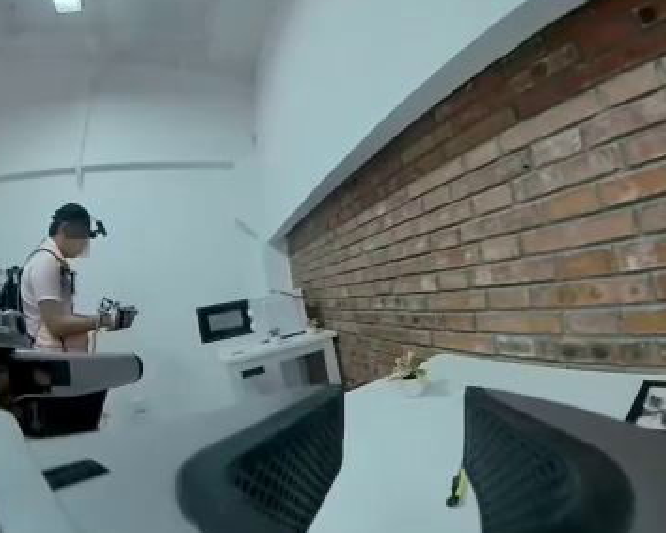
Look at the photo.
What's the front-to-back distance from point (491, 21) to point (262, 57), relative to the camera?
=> 174.4 cm
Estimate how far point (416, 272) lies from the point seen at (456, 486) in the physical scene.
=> 65.8 cm
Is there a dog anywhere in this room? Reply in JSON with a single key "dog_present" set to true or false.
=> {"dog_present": false}
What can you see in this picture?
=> A person in a cap and light shirt, a brick wall, white walls, white tables, a small plant in a white pot, a dark-framed item and two dark gripper fingers.
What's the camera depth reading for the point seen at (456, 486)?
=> 26.0 cm
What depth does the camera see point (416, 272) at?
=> 85.8 cm
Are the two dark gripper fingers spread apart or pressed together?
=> Spread apart
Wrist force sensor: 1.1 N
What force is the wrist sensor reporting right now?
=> The wrist force sensor reads 1.1 N.
